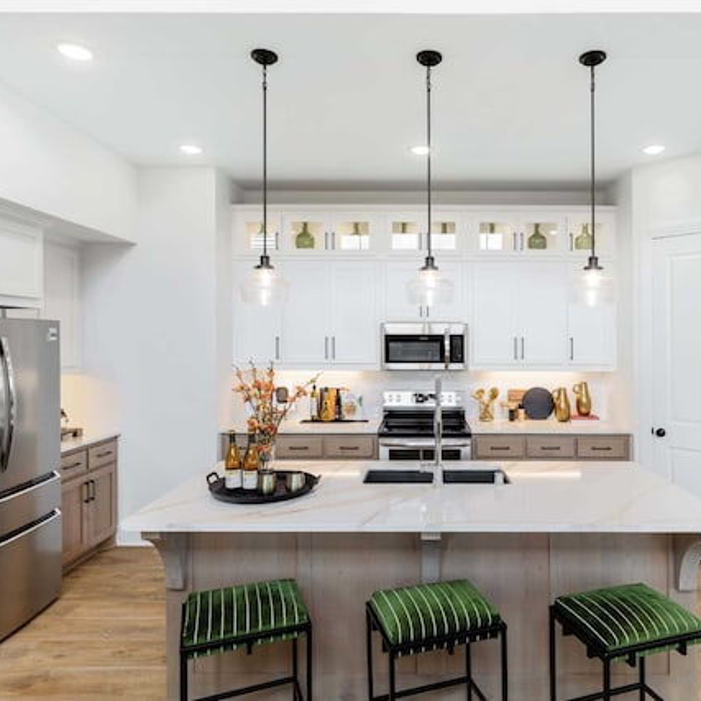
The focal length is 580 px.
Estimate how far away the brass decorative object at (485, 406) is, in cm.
478.5
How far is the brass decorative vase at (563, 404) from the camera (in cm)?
467.6
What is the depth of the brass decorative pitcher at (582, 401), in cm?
480.5
